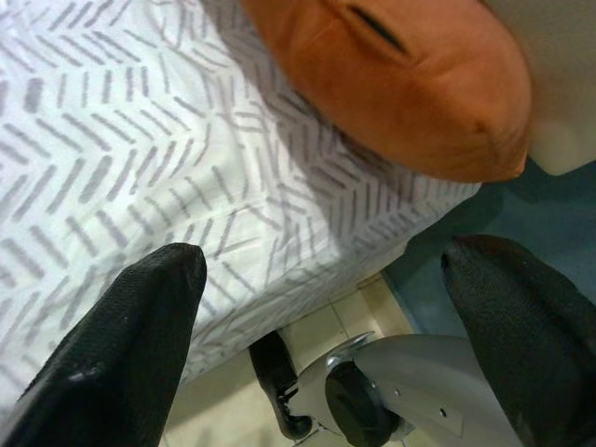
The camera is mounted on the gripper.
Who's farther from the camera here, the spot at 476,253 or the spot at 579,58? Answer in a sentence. As for the spot at 476,253 and the spot at 579,58, the farther away is the spot at 579,58.
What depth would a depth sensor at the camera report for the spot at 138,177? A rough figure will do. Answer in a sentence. Seen from the camera, the spot at 138,177 lies at a depth of 255 millimetres.
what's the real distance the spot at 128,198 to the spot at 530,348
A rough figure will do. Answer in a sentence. The Euclidean distance from the spot at 128,198 to the spot at 530,348 measures 242 millimetres.
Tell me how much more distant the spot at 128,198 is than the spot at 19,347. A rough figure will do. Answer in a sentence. The spot at 128,198 sits deeper in the scene than the spot at 19,347, by 41 millimetres.
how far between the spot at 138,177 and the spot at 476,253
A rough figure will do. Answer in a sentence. The distance separating the spot at 138,177 and the spot at 476,253 is roughly 229 millimetres.
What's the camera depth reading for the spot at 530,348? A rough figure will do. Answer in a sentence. The distance between the lens and the spot at 530,348 is 68 millimetres.
